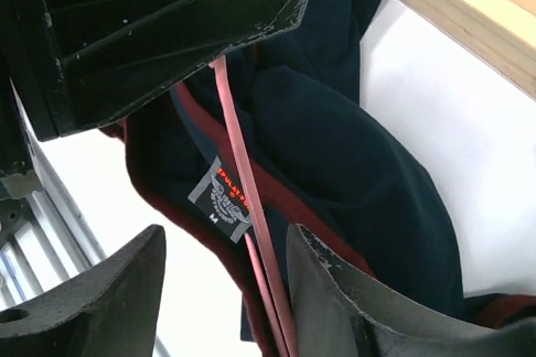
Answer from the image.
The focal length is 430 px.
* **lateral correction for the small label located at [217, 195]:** 0.7 centimeters to the left
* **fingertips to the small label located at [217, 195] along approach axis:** 7.6 centimeters
